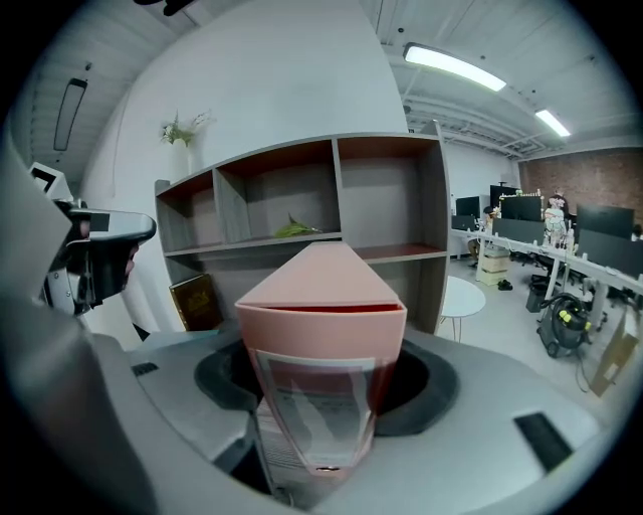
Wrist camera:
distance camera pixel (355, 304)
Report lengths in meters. around 0.064 m
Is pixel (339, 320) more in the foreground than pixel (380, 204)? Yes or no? yes
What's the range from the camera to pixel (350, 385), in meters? around 0.066 m
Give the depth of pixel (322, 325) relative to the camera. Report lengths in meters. around 0.061 m
